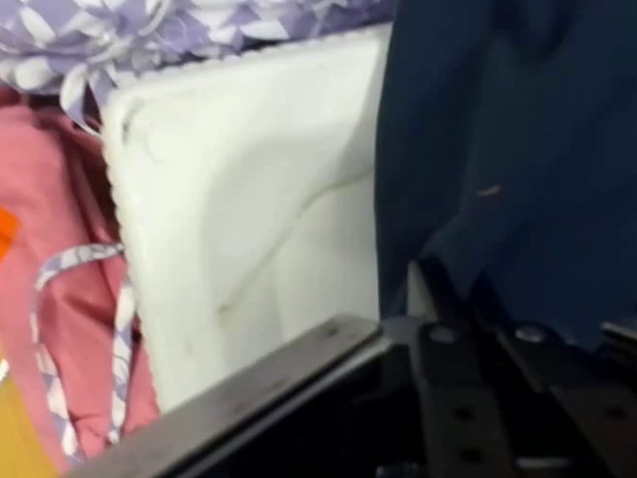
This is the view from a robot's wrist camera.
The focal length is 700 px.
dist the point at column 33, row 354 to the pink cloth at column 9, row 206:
7.5 cm
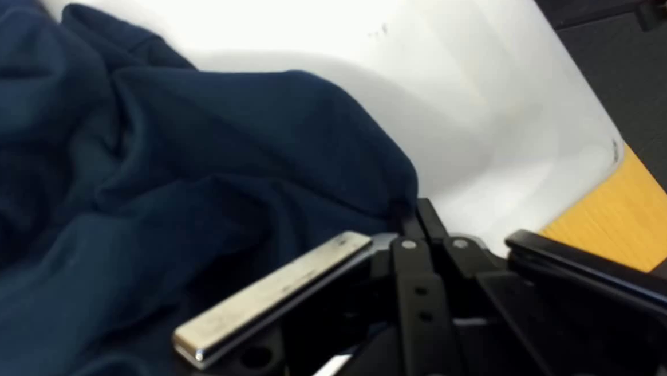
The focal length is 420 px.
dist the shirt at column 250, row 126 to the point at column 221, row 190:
2.8 cm
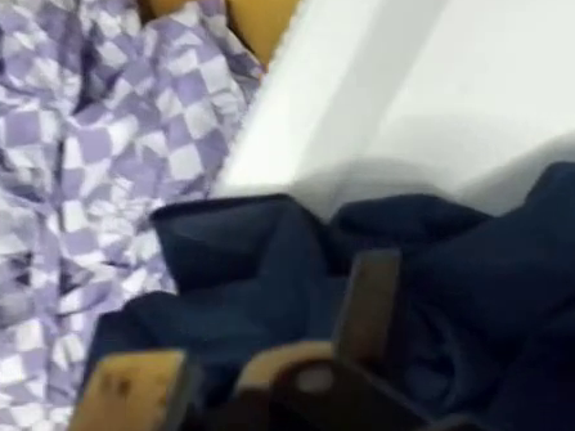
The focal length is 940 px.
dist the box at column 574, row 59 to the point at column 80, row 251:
26.3 cm
